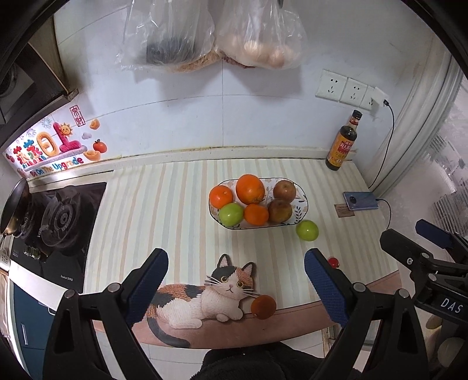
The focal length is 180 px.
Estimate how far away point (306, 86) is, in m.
0.39
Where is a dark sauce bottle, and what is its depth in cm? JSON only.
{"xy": [342, 143], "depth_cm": 50.2}
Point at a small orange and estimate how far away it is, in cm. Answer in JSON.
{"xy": [263, 306], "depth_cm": 31.8}
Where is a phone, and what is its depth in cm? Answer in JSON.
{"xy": [360, 200], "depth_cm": 52.3}
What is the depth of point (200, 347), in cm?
29.4
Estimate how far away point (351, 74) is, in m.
0.34
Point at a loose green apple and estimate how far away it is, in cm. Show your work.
Position in the image: (307, 230)
Endpoints: (307, 219), (307, 241)
Apparent size = 241 - 219 = 22 px
True size ≈ 5.5 cm
Depth = focal length × true size / apparent size = 180 × 5.5 / 22 = 45.0 cm
